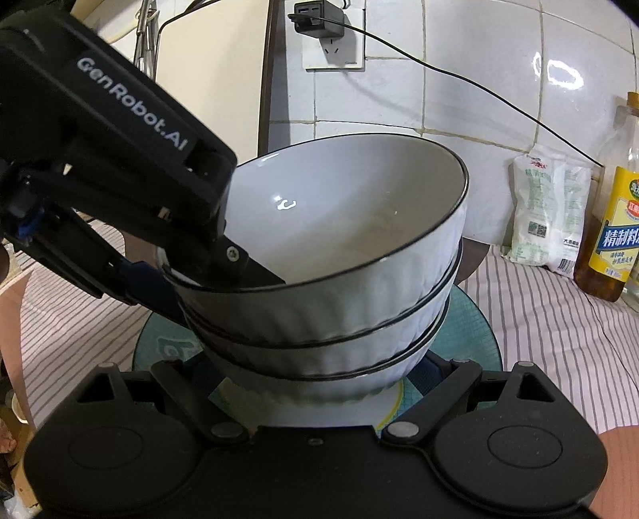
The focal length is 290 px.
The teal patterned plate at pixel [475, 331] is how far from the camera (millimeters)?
Approximately 154 millimeters.
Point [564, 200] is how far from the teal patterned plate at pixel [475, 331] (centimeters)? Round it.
Looks like 26 centimeters.
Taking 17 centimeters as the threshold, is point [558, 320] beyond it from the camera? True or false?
true
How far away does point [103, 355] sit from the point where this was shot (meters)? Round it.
Its depth is about 0.19 meters.
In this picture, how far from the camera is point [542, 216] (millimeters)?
About 265 millimeters.
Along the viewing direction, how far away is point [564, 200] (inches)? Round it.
It's roughly 10 inches from the lens.
